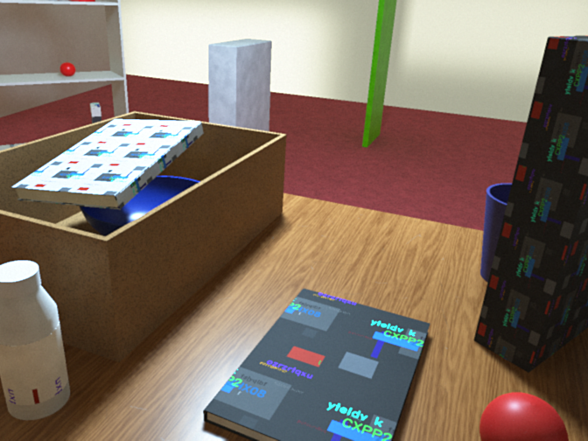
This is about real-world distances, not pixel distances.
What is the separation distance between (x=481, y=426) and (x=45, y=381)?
31.9cm

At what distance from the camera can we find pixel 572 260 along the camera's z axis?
438 mm

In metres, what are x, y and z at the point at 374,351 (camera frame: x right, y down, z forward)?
(0.073, 0.119, 0.468)

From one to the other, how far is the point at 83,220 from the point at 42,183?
0.537ft

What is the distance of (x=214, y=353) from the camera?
0.469 m

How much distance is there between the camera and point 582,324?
52.5 cm

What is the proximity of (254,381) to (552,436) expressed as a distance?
218mm

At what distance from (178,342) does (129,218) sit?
27.5cm

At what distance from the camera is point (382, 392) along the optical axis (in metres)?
0.420

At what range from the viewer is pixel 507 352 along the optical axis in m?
0.484

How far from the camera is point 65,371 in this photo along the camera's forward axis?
398 mm

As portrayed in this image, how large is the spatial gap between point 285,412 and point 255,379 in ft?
0.141

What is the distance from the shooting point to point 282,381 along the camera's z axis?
425 millimetres

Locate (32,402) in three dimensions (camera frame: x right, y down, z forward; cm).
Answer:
(-19.5, 13.6, 37.9)

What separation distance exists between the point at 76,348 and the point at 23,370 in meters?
0.098

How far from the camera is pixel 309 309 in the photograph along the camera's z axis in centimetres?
52.3

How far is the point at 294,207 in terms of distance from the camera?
79.5cm

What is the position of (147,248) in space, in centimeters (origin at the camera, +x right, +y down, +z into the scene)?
(-13.1, 2.5, 45.6)
